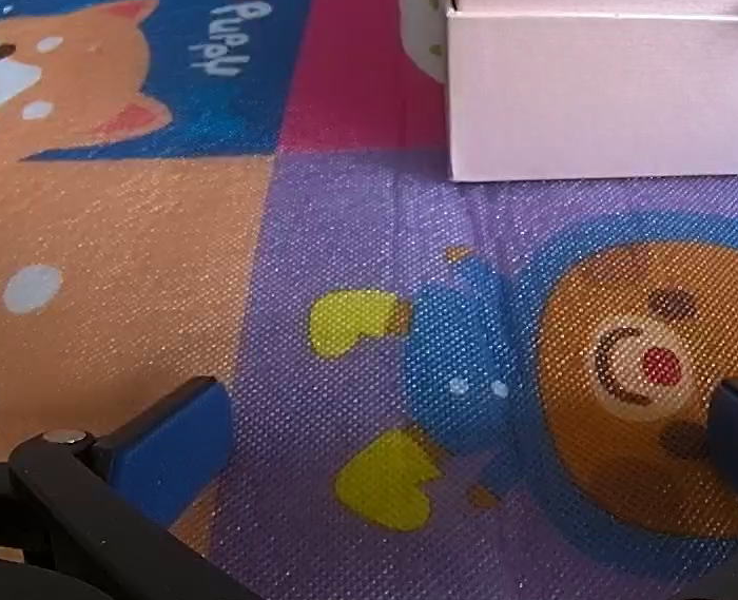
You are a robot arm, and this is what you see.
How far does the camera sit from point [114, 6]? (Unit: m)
0.325
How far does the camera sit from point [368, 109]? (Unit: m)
0.248
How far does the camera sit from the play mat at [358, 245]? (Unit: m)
0.199
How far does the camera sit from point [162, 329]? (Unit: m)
0.182
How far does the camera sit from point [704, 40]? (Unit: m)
0.177
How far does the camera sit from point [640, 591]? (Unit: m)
0.127
